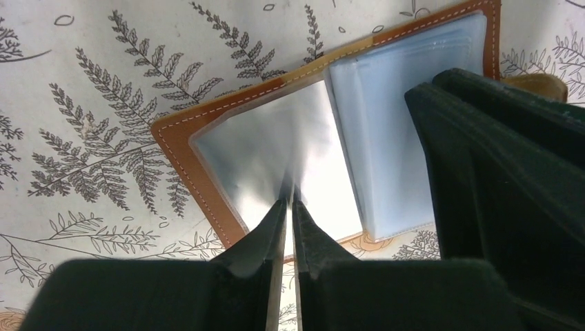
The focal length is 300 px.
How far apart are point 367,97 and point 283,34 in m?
0.045

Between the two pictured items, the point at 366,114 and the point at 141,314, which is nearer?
the point at 141,314

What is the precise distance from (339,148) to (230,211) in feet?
0.210

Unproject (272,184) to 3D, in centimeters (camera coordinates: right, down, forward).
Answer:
(-1.0, 0.8, 14.8)

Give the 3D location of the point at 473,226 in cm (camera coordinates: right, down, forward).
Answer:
(7.1, 2.3, 11.6)

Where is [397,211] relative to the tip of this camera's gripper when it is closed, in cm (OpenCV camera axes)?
(6.0, 0.5, 1.8)

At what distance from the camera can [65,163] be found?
12.8 centimetres

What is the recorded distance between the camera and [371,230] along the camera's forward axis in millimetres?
172

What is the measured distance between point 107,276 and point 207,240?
0.134m

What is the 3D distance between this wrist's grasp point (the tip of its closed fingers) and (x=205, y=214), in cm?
4.3

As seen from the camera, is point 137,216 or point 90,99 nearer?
point 90,99

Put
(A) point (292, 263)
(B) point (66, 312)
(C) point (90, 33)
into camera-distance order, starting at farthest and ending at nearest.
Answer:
(C) point (90, 33)
(A) point (292, 263)
(B) point (66, 312)

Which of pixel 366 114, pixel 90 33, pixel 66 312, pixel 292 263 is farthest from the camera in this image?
pixel 366 114

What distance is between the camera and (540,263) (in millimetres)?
91

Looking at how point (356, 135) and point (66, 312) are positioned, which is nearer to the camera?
point (66, 312)

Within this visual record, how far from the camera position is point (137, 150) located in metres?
0.131

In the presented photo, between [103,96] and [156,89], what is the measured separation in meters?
0.021

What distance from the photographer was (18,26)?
10.3cm

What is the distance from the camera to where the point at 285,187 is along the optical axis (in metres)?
0.150

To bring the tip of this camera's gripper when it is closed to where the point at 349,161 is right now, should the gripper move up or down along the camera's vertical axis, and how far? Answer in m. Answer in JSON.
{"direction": "up", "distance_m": 0.022}

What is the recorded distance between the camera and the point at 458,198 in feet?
0.390

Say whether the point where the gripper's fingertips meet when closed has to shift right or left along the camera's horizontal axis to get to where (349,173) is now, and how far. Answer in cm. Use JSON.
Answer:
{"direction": "right", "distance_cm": 3.1}

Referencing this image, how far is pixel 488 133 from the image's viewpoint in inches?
3.80

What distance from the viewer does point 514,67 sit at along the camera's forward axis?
0.475 feet

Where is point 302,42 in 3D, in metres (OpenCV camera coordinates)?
(0.004, -0.052, 0.122)
